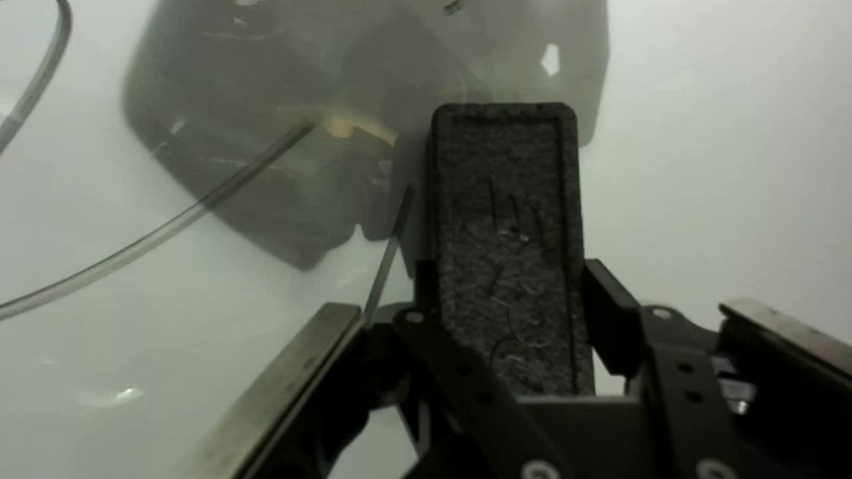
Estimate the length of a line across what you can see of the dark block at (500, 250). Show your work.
Physical size ≈ 4.8 cm
Edges: (433, 256), (581, 245)
Size in pixels = √((581 - 433)² + (256 - 245)²) = 148 px
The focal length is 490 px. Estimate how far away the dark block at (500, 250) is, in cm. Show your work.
Depth = focal length × physical size / size in pixels = 490 × 4.8 / 148 = 15.9 cm
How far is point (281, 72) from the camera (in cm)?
18.3
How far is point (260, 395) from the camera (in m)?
0.093
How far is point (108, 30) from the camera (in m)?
0.169
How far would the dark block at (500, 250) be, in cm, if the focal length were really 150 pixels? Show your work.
Depth = focal length × physical size / size in pixels = 150 × 4.8 / 148 = 4.9 cm
